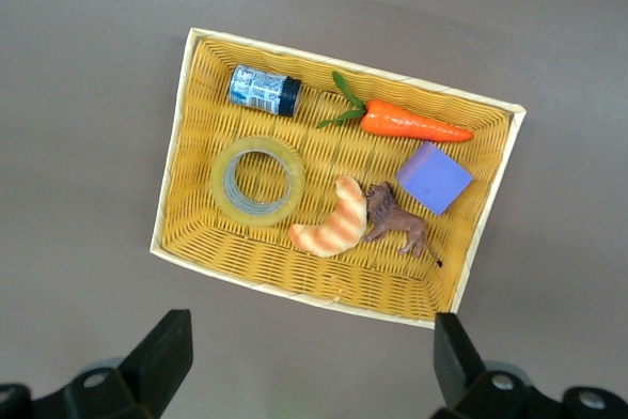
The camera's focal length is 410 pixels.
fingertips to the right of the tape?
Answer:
Yep
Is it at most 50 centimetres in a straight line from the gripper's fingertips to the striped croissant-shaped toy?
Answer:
Yep
